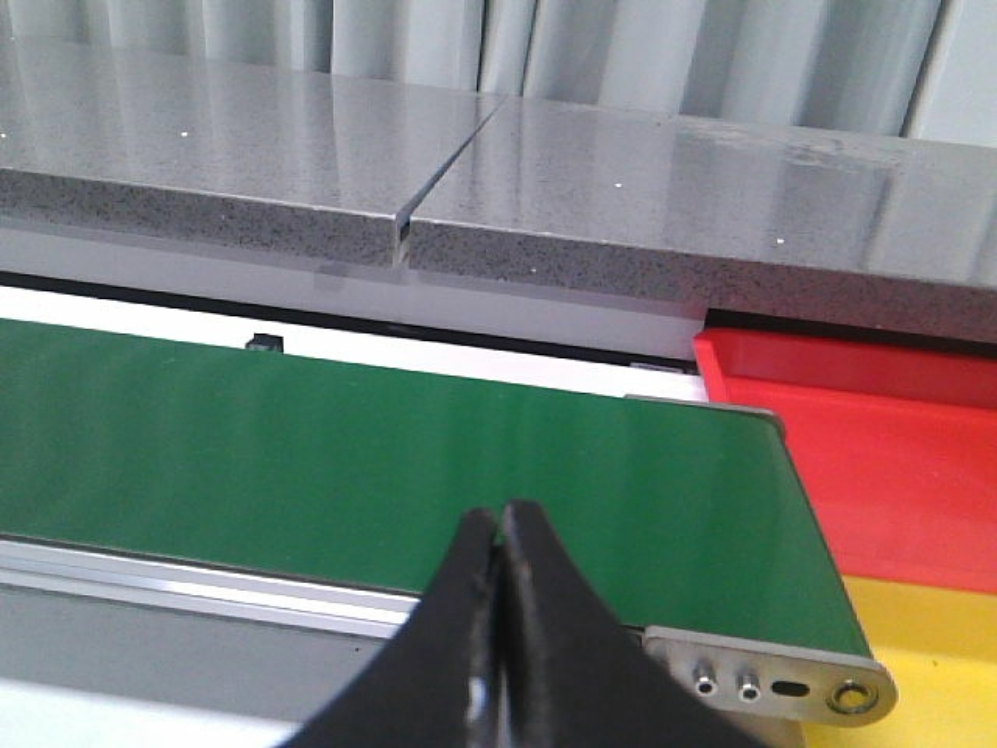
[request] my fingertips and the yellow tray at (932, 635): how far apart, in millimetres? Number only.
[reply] 304
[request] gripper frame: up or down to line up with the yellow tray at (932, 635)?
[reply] down
